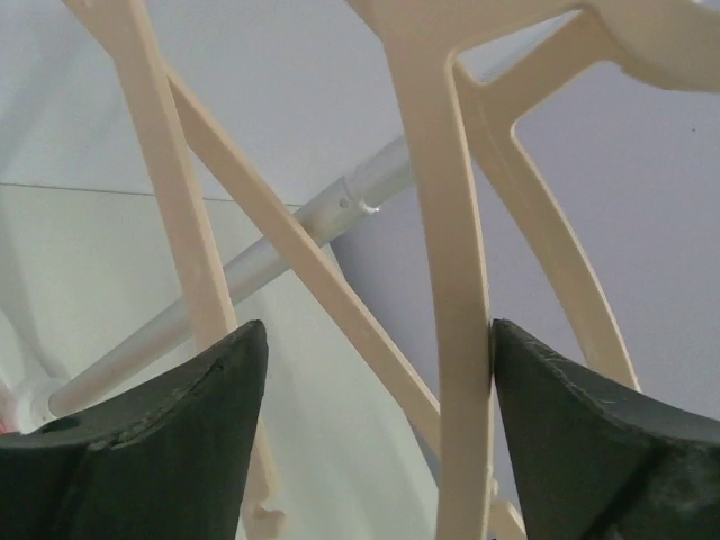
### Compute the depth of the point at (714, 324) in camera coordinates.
Approximately 59.9 centimetres.

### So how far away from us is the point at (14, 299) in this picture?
Somewhere near 44.5 centimetres.

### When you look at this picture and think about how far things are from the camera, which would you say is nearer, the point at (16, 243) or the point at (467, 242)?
The point at (467, 242) is closest.

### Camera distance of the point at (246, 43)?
Roughly 44.0 centimetres from the viewpoint.

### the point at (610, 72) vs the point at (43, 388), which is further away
The point at (610, 72) is more distant.

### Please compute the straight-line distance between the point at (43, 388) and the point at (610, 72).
roughly 74.8 centimetres

